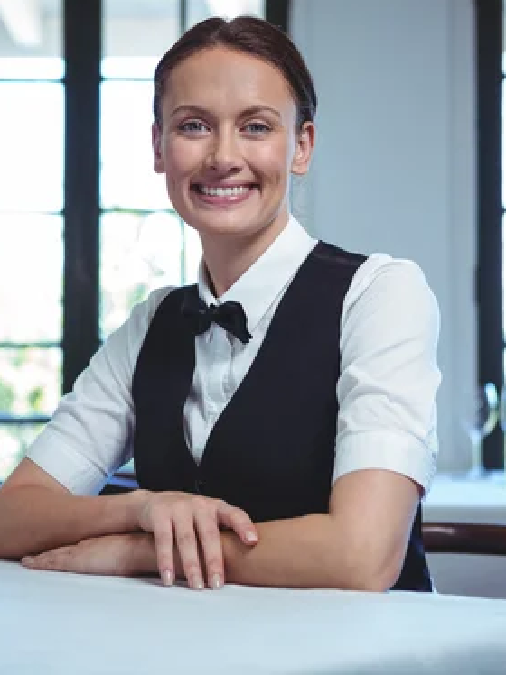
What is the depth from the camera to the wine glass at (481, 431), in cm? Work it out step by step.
Edge pixels: (496, 386), (467, 473)
Real size across the view: about 26.8 cm
Size in the image = sqrt((496 - 467)^2 + (473 - 386)^2) = 92 px
Focal length: about 1360 px
Depth = focal length * real size / size in the image = 1360 * 26.8 / 92 = 396.2 cm
